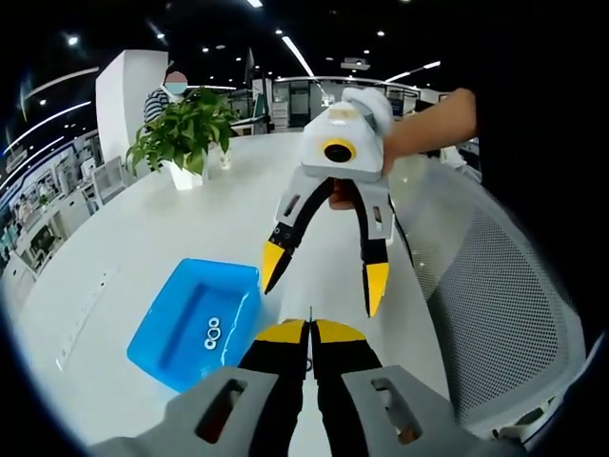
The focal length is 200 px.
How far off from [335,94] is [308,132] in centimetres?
647.2

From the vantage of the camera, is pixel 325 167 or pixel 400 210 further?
pixel 400 210

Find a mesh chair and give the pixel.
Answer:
(495, 315)

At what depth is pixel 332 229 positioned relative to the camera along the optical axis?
0.388m

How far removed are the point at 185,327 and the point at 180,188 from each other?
570mm

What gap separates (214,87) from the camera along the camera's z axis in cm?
405.3

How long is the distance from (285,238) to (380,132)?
13.1 centimetres

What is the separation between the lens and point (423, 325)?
0.680 ft

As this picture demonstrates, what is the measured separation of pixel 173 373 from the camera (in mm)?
147

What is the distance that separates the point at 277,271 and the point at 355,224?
25.6 cm

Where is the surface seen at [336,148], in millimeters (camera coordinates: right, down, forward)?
(22, -63, 147)

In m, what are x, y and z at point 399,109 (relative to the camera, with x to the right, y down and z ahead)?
(2.679, -3.528, 4.707)

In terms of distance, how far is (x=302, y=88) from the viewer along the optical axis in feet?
16.791

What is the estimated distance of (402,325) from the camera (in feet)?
0.698

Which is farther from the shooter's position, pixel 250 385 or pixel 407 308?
pixel 407 308

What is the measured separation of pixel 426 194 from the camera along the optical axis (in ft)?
1.160

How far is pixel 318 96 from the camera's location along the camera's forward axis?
5.229 meters

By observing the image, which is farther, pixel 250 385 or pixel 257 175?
pixel 257 175
